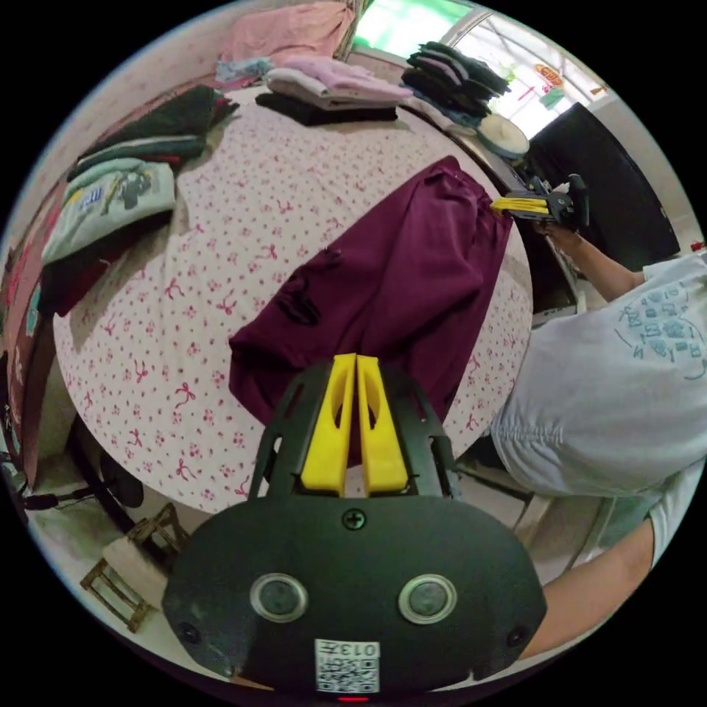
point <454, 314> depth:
33cm
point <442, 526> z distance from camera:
4cm
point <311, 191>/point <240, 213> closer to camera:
point <240, 213>
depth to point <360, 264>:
30cm
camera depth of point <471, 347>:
35cm
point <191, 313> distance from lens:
23cm
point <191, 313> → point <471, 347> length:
46cm
